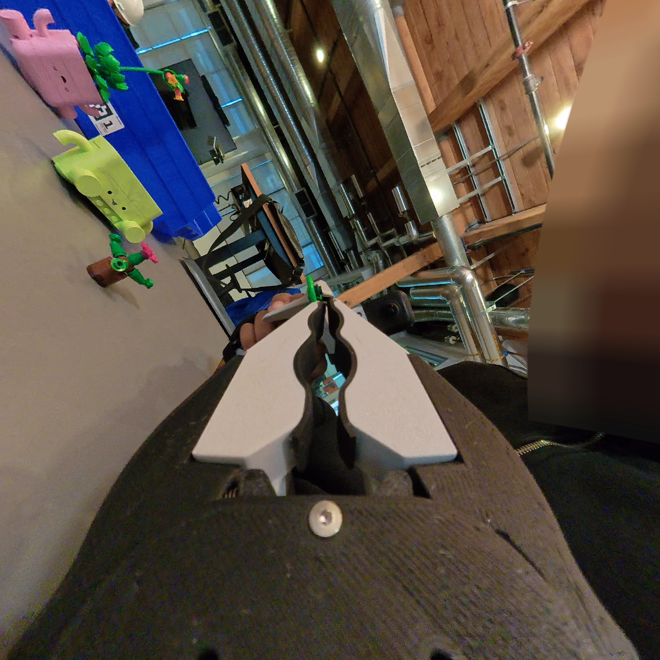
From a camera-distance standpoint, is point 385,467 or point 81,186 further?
point 81,186

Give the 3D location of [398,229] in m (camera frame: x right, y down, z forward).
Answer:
(1.049, -1.533, 4.237)

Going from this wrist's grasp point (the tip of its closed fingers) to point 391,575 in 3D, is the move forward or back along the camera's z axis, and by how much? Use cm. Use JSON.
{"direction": "back", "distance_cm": 10.9}

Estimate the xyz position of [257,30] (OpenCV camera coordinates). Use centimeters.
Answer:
(-121.7, -504.6, 465.9)

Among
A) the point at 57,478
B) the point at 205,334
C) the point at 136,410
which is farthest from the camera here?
the point at 205,334

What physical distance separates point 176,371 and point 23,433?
138 mm

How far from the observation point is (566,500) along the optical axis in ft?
0.649

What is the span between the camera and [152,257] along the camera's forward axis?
188 mm

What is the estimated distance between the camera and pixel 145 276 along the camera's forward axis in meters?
0.272

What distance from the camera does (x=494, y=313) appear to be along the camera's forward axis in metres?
2.746

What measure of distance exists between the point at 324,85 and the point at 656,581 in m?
5.965

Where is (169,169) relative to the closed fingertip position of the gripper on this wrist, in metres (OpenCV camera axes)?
(-0.212, -0.197, 0.214)

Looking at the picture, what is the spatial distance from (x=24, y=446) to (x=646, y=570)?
0.291 meters

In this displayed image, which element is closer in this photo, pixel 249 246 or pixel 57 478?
pixel 57 478

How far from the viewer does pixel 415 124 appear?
2486mm

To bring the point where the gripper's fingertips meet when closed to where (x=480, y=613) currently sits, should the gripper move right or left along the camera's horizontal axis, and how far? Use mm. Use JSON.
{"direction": "right", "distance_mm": 22}

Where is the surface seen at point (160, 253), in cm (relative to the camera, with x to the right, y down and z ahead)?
(-23.3, -10.5, 38.1)

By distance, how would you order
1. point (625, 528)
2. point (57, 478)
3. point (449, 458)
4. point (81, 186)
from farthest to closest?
point (81, 186) → point (625, 528) → point (57, 478) → point (449, 458)

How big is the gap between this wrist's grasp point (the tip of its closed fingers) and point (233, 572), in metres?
0.122

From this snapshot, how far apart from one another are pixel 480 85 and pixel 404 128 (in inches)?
24.88

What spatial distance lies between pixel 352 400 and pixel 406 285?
3523mm

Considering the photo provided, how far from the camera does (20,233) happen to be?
135 millimetres

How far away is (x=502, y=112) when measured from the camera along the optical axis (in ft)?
8.363

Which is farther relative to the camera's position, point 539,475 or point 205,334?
point 205,334

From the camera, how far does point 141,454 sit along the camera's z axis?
0.212ft

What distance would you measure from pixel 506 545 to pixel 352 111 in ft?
17.324

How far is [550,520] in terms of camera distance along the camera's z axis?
0.054 meters
